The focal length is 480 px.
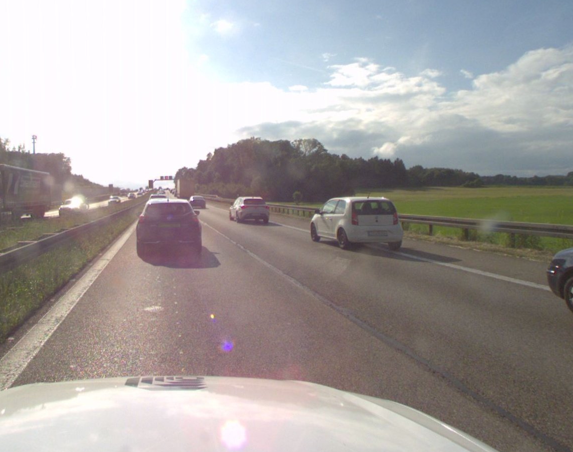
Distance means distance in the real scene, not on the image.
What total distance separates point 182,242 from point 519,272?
23.0ft

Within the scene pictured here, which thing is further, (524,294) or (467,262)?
(467,262)

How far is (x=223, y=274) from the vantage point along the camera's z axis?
371 inches

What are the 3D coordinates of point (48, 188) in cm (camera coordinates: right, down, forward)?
(-2152, -327, 4015)

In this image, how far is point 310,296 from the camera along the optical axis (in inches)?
298

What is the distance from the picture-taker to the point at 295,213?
1402 inches

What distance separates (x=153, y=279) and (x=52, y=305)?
2386 mm

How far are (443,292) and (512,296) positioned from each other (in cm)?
87

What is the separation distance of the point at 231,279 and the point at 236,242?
22.5 ft

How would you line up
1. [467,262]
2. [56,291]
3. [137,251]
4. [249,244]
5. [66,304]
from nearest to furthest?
[66,304], [56,291], [467,262], [137,251], [249,244]

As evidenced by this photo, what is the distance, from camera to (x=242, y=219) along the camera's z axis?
26.7 meters

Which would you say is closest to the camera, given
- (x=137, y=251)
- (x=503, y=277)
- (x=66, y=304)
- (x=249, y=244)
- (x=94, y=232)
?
(x=66, y=304)

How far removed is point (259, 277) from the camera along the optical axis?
9289mm

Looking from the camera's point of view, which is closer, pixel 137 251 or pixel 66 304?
pixel 66 304

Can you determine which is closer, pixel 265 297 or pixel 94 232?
pixel 265 297

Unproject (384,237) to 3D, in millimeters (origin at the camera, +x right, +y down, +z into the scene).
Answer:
(2377, 284, 14090)

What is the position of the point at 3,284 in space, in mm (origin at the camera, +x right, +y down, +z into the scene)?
(-3654, 786, 5655)

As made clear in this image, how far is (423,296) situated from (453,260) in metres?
4.64

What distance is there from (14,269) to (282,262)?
5895 mm

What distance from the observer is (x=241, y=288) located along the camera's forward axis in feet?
26.7

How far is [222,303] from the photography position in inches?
272

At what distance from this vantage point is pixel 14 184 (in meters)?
30.2

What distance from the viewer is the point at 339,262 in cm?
1163
